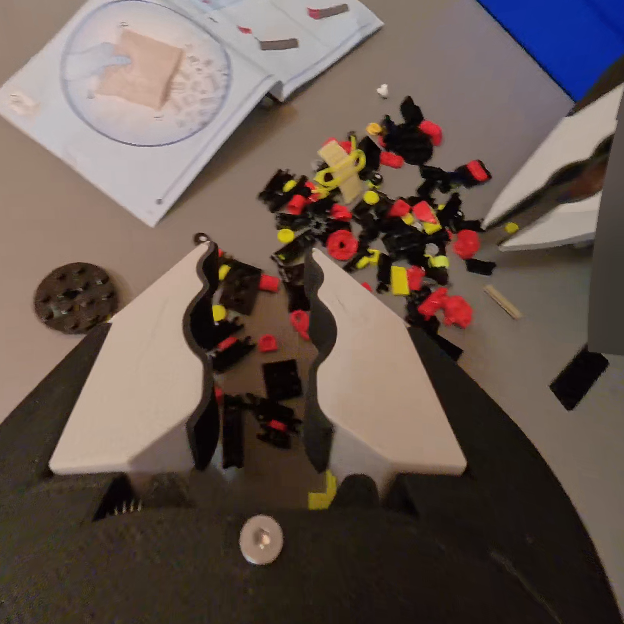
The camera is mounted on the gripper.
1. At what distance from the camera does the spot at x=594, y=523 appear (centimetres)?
21.6 cm
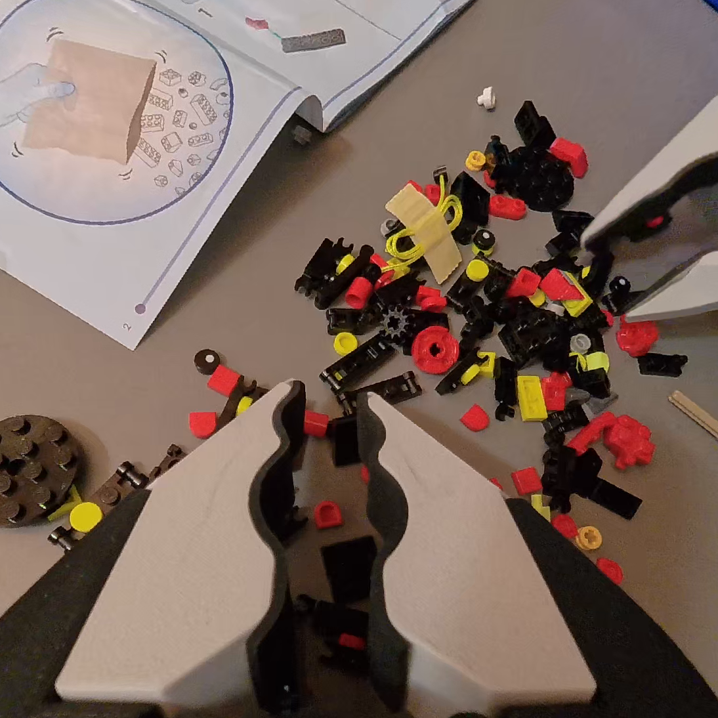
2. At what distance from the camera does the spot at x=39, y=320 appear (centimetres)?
16.3 cm
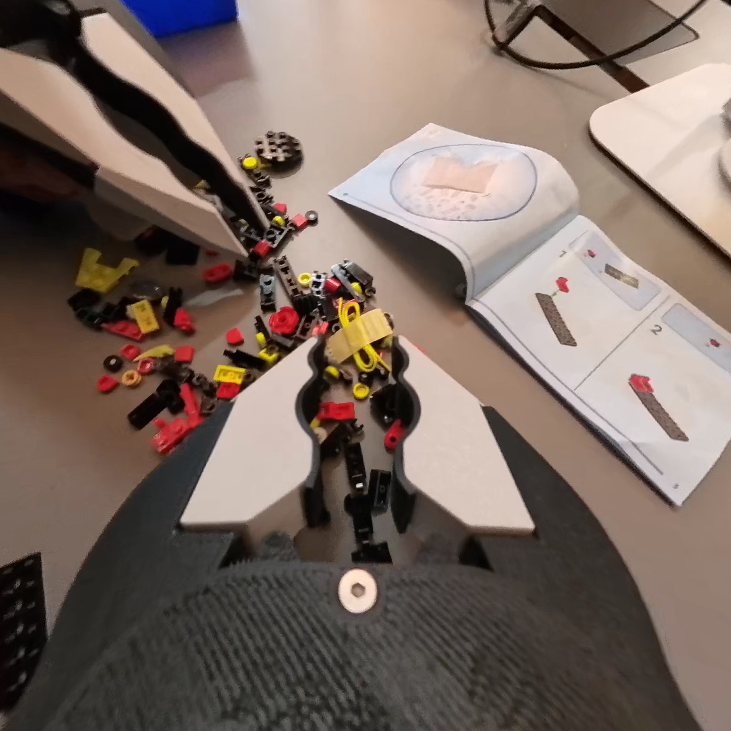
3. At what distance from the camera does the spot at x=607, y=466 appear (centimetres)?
15.7 cm
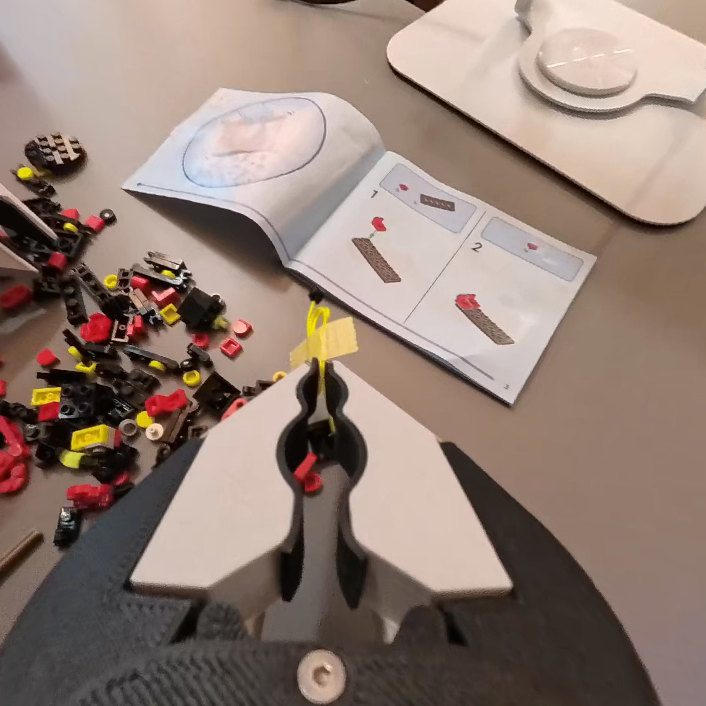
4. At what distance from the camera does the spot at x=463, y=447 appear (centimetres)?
18.5 cm
